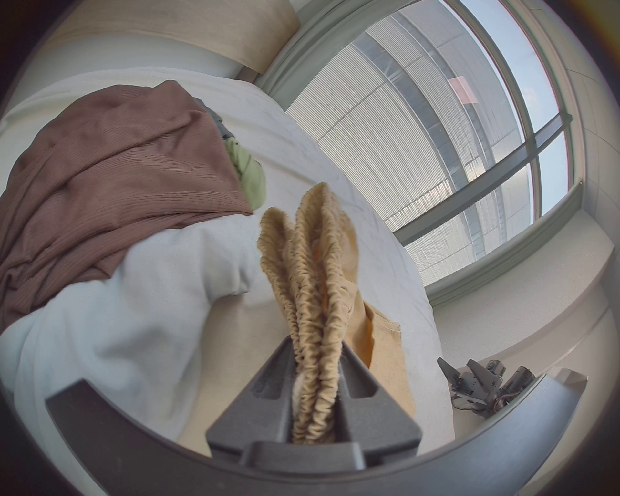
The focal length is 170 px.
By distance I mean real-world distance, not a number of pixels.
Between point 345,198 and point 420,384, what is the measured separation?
71.1 centimetres

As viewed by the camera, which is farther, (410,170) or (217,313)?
(410,170)

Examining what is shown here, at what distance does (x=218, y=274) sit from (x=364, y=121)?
1.213 metres

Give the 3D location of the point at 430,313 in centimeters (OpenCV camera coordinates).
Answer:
(82.9, 44.4, 95.5)

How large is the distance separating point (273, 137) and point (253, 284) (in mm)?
463

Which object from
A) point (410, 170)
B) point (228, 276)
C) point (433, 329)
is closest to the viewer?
point (228, 276)

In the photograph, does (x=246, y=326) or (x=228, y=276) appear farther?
(x=246, y=326)

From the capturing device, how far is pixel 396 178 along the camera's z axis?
3.601ft

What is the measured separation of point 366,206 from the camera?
92.1 centimetres

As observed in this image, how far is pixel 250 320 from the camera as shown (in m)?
0.169

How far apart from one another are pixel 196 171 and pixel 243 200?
6.6 centimetres

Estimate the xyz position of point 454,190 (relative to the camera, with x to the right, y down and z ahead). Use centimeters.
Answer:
(118.0, -47.9, 105.9)

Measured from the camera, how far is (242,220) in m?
0.185

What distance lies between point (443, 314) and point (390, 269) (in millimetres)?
1640

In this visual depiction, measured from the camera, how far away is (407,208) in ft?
4.028

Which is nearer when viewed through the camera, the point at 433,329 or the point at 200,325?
the point at 200,325

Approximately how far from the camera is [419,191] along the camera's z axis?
1129 millimetres

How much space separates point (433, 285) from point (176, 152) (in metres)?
2.033

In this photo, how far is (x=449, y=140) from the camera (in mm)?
846

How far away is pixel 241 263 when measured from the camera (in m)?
0.159

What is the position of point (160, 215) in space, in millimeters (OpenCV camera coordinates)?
(-122, -28, 108)

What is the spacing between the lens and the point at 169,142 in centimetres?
13.0

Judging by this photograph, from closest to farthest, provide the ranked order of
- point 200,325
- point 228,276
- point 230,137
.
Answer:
1. point 200,325
2. point 228,276
3. point 230,137
